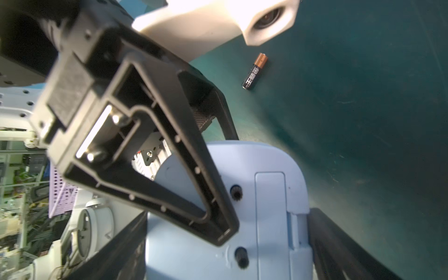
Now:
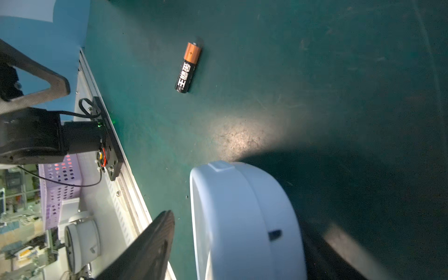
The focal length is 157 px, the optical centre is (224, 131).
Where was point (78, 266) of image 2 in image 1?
[92, 250]
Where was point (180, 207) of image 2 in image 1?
hidden
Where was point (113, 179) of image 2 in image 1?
[147, 164]
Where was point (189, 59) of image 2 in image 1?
[259, 65]
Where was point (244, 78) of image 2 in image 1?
[307, 82]
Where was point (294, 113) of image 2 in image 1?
[348, 107]
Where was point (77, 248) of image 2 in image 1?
[95, 231]
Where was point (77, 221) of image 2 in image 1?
[93, 206]
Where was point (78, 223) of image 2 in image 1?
[94, 208]
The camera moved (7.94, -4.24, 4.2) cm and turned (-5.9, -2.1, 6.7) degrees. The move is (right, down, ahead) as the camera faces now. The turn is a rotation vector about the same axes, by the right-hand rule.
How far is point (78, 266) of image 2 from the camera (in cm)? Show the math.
Same point in image 1: (92, 250)
Lens distortion: small, but non-square pixels can throw off triangulation
Depth ≈ 38.8 cm
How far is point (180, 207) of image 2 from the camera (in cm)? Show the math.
Same point in image 1: hidden, so can't triangulate
Depth ≈ 19.9 cm
